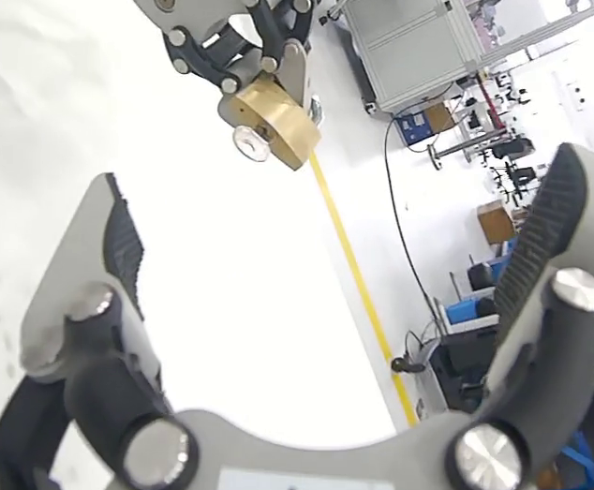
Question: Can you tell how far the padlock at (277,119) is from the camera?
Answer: 0.24m

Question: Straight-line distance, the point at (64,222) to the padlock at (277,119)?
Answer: 0.16m

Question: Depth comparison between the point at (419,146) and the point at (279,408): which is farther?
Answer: the point at (419,146)

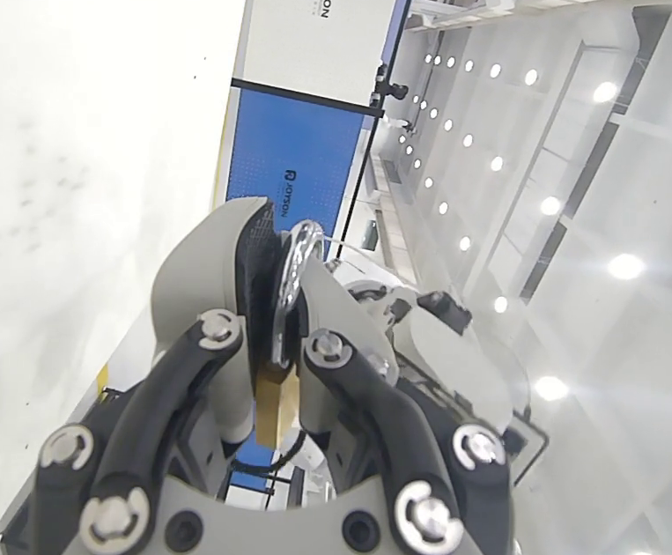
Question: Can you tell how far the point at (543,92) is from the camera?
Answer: 8.40m

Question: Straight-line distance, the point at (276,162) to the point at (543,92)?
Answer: 7.30m

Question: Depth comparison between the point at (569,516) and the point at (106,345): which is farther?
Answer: the point at (569,516)

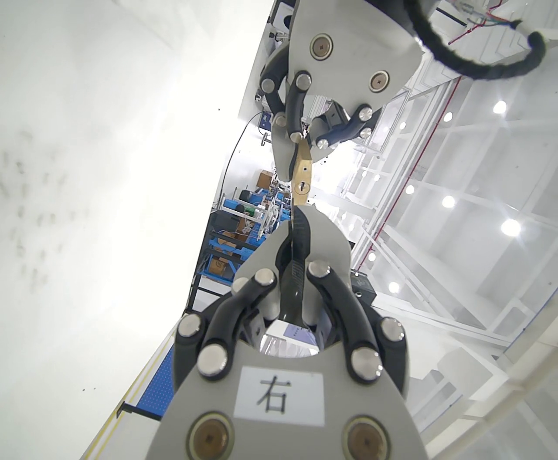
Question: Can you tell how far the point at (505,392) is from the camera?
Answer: 2.72m

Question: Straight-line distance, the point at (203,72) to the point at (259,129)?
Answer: 3.77m

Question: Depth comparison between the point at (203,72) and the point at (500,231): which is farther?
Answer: the point at (500,231)

